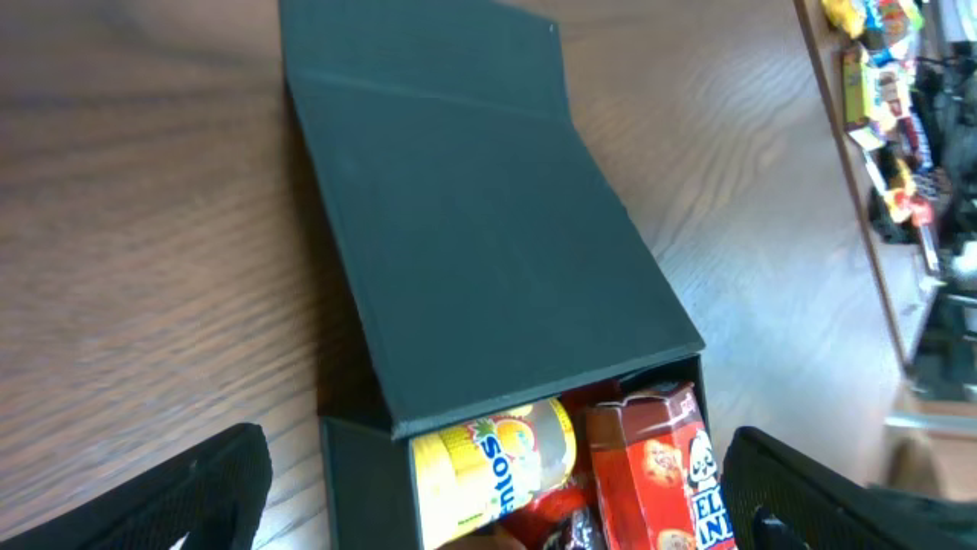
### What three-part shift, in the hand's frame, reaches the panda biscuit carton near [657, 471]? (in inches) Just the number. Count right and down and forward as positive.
(3.1, 4.6, 3.9)

